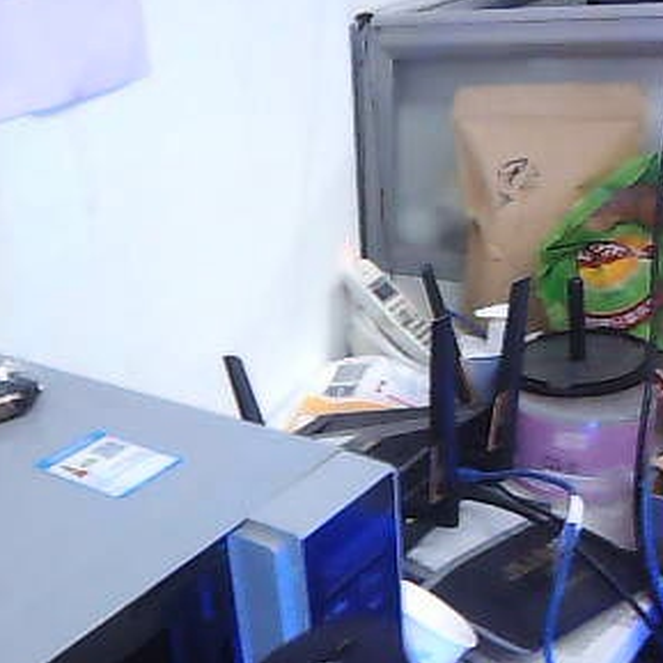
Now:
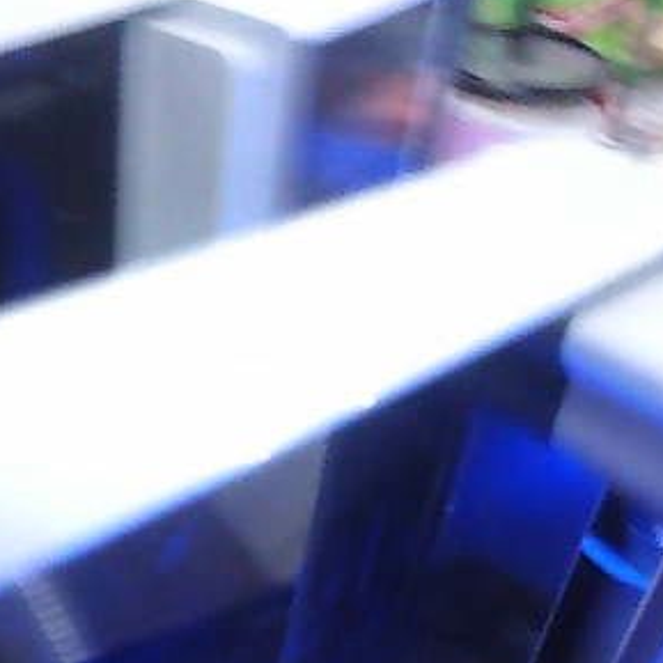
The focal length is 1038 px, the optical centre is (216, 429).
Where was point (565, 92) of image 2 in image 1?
[622, 380]
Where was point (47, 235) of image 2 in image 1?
[198, 633]
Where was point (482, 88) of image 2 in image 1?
[545, 389]
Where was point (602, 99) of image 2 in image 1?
[658, 378]
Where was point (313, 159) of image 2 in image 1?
[321, 577]
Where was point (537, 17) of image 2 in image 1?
[596, 321]
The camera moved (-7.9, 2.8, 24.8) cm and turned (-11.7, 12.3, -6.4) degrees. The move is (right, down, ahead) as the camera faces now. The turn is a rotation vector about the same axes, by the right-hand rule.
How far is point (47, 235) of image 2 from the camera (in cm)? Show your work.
In image 1: (198, 633)
Lens distortion: small
Without the rotation = (198, 633) rotated by (11.7, -12.3, 6.4) degrees = (-38, 405)
Parallax in y = 405 - 235 = 170 px
Pixels from centre = 405 - 429 = -24 px
Depth = (focal length * move down - pixels from centre * move ahead) / parallax = (1038 * 2.8 - (-24) * 24.8) / 170 = (2906.4 - (-595.2)) / 170 = 3501.6 / 170 = 20.6 cm
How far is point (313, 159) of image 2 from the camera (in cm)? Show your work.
In image 1: (321, 577)
Lens distortion: small
Without the rotation = (321, 577) rotated by (11.7, -12.3, 6.4) degrees = (92, 362)
Parallax in x = 92 - 313 = -221 px
Pixels from centre = 92 - 216 = -124 px
Depth = (focal length * move right - pixels from centre * move ahead) / parallax = (1038 * (-7.9) - (-124) * 24.8) / (-221) = (-8200.2 - (-3075.2)) / (-221) = -5125 / (-221) = 23.2 cm
